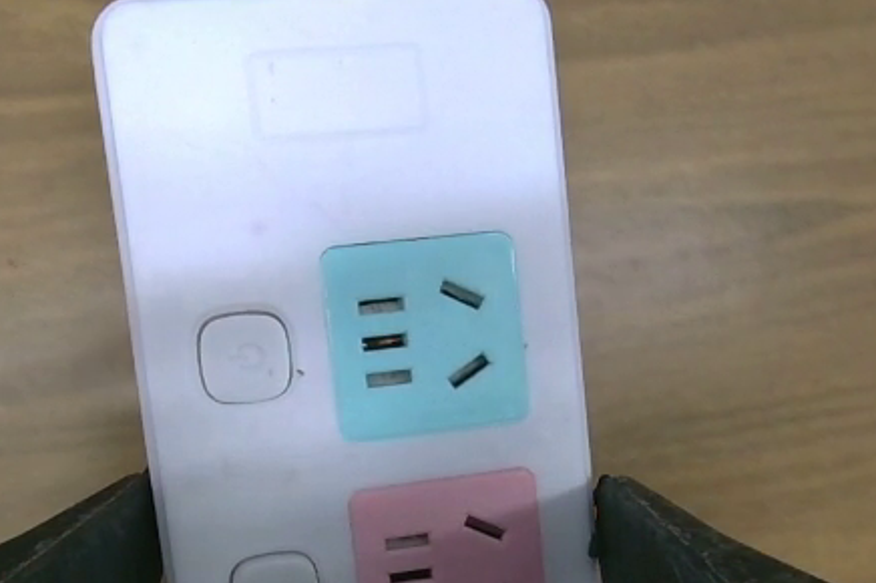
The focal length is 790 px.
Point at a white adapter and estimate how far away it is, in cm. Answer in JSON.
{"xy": [338, 163], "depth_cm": 12.5}
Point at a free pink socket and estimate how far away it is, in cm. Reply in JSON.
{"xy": [451, 573], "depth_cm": 13.2}
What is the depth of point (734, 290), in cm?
17.7
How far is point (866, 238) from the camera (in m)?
0.181
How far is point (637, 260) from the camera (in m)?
0.173
